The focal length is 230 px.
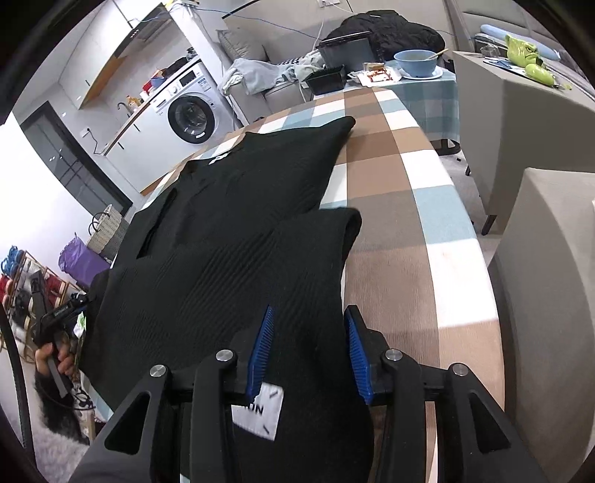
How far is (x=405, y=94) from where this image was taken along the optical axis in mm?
638

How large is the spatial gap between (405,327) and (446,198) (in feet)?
0.411

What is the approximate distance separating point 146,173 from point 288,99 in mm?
2223

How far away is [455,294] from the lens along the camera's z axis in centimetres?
13.3

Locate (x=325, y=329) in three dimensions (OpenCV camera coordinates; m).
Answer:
(0.012, 0.044, 0.132)

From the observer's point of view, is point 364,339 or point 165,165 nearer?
point 364,339

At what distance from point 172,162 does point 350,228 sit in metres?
2.757

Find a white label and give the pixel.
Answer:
[257, 416]

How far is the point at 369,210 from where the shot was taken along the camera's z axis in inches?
8.06

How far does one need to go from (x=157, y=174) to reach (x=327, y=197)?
301.5 centimetres

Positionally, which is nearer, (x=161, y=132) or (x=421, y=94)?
(x=421, y=94)

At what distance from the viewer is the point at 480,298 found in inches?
4.79

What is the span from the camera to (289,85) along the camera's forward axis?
1.243m

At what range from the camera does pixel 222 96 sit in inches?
59.61

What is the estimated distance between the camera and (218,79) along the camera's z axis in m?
1.389

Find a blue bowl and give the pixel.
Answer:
(415, 61)

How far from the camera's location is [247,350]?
79 millimetres

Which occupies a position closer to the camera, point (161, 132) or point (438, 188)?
point (438, 188)

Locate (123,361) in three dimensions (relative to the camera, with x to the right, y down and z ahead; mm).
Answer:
(-235, 135, 197)
